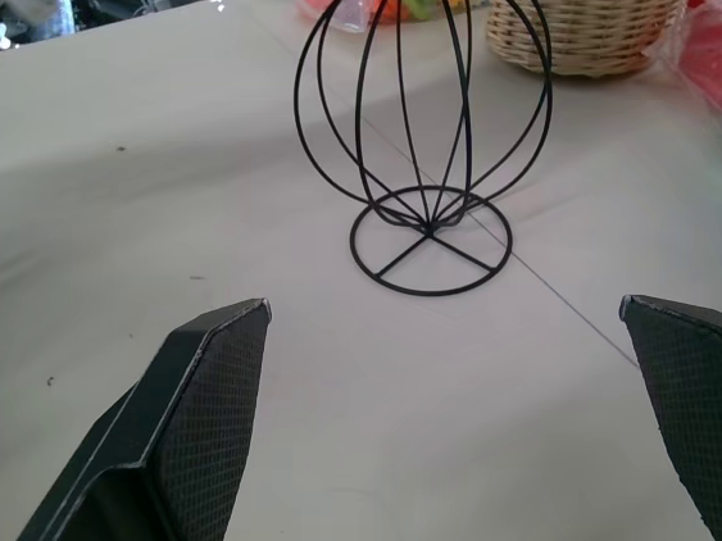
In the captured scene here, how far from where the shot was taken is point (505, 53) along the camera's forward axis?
0.53 metres

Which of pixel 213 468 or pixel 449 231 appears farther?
pixel 449 231

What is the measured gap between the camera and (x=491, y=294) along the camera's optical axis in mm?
349

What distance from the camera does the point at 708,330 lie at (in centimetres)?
7.4

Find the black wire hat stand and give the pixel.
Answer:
(425, 119)

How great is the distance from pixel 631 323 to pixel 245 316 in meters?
0.07

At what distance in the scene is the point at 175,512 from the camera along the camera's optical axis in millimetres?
61

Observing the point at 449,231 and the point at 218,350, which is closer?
the point at 218,350

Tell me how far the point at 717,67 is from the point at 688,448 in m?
0.49

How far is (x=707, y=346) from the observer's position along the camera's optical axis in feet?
0.24

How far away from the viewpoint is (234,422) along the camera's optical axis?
7.9cm

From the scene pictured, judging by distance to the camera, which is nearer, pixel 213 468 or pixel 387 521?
pixel 213 468

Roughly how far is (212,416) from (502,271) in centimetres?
31.8

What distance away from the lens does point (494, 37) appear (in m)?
0.54

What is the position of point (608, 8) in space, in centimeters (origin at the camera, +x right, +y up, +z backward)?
(23.7, 25.1, -48.3)

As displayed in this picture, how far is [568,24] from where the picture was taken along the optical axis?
493mm

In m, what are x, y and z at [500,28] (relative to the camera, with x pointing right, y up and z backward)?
(0.147, 0.253, -0.531)
